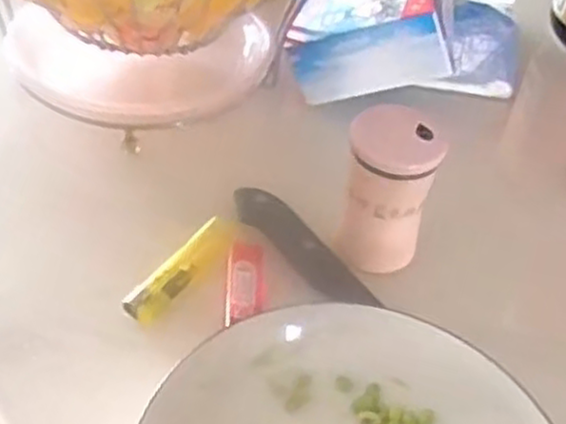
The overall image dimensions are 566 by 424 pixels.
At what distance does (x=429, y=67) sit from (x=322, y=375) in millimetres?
237

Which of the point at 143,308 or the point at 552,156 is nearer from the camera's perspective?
the point at 143,308

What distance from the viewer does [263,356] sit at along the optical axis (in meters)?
0.353

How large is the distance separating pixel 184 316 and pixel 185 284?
17mm

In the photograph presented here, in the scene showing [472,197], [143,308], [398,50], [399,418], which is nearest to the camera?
[399,418]

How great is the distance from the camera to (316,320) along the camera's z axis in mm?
364

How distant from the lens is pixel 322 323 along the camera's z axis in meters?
0.365

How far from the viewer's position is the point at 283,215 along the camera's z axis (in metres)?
0.426

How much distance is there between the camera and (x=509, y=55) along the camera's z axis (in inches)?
21.68

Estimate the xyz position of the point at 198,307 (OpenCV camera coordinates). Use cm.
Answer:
(-4.6, 5.2, 39.7)

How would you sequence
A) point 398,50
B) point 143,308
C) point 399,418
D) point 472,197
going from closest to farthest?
point 399,418 → point 143,308 → point 398,50 → point 472,197

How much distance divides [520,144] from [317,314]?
40.5 centimetres

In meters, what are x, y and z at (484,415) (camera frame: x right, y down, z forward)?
(0.093, 0.094, 0.343)

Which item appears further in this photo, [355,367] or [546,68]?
[546,68]

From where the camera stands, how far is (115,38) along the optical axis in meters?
0.452

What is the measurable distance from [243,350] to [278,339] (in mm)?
19

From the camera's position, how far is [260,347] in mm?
354

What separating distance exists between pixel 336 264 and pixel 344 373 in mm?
71

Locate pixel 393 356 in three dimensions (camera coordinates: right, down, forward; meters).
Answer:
(0.054, 0.071, 0.361)

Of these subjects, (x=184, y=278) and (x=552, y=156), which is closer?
(x=184, y=278)

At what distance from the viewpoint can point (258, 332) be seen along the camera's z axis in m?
0.355

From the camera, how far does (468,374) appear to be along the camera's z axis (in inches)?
13.90
